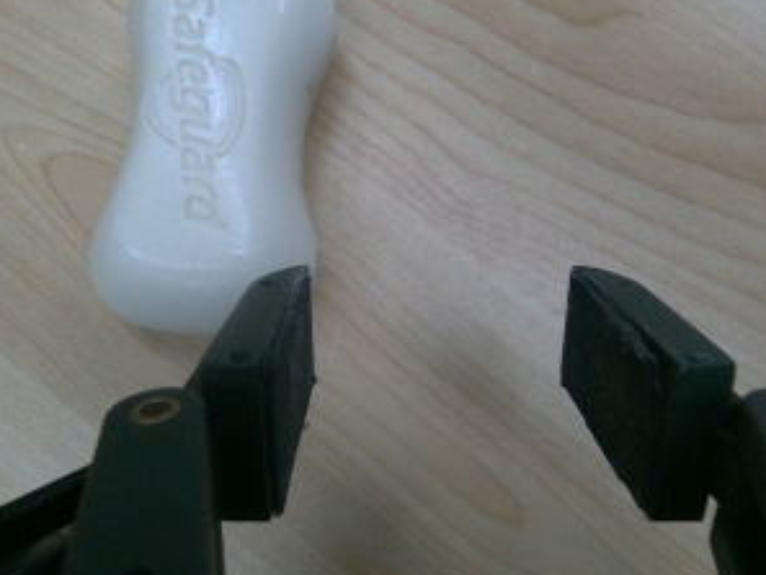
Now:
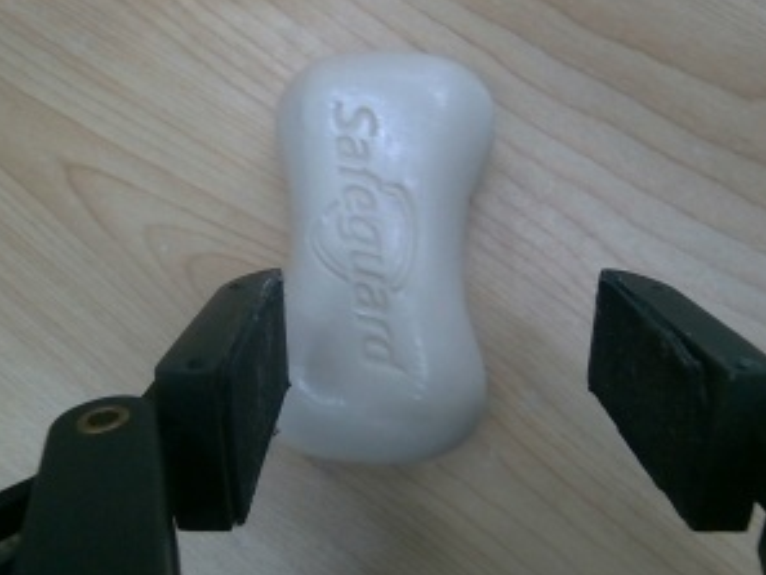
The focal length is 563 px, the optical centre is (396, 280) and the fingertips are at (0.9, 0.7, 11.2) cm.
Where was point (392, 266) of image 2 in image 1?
[219, 133]
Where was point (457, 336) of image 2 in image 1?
[285, 202]
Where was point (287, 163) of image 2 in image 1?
[134, 49]
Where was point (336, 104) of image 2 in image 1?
out of view
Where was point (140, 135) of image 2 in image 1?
[4, 40]
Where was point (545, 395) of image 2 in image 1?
[387, 287]
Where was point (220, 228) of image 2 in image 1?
[80, 129]
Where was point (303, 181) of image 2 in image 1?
[142, 58]
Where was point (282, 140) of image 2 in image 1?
[132, 32]
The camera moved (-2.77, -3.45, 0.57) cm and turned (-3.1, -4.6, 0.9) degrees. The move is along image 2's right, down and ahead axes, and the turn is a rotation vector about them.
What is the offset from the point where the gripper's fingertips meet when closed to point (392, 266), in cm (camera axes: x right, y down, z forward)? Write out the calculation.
In image 1: (219, 133)
Lens distortion: small
Without the rotation = (219, 133) rotated by (3.1, 4.6, -0.9) degrees = (263, 106)
Disparity in y = 106 - 266 = -160 px
Pixels from centre = 106 - 280 = -174 px
Depth = (focal length * move down - pixels from centre * move ahead) / disparity = (563 * (-3.45) - (-174) * 0.57) / (-160) = (-1942.35 - (-99.18)) / (-160) = -1843.17 / (-160) = 11.5 cm
Right of the camera = (x - centre x) * depth / focal length = (392 - 396) * 11.5 / 563 = -0.1 cm
Down from the camera = (y - centre y) * depth / focal length = (266 - 280) * 11.5 / 563 = -0.3 cm
Offset = (right, down, depth) - fingertips = (-0.1, -0.3, 11.5) - (0.9, 0.7, 11.2) = (-1.0, -1.0, 0.3) cm
Between the fingers? maybe
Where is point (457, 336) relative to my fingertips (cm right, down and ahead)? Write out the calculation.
In image 1: (285, 202)
Lens distortion: small
Without the rotation = (285, 202) rotated by (3.1, 4.6, -0.9) degrees = (329, 173)
Disparity in y = 173 - 336 = -163 px
Pixels from centre = 173 - 280 = -107 px
Depth = (focal length * move down - pixels from centre * move ahead) / disparity = (563 * (-3.45) - (-107) * 0.57) / (-163) = (-1942.35 - (-60.99)) / (-163) = -1881.36 / (-163) = 11.5 cm
Right of the camera = (x - centre x) * depth / focal length = (457 - 396) * 11.5 / 563 = 1.2 cm
Down from the camera = (y - centre y) * depth / focal length = (336 - 280) * 11.5 / 563 = 1.1 cm
Offset = (right, down, depth) - fingertips = (1.2, 1.1, 11.5) - (0.9, 0.7, 11.2) = (0.3, 0.4, 0.3) cm
Between the fingers? yes
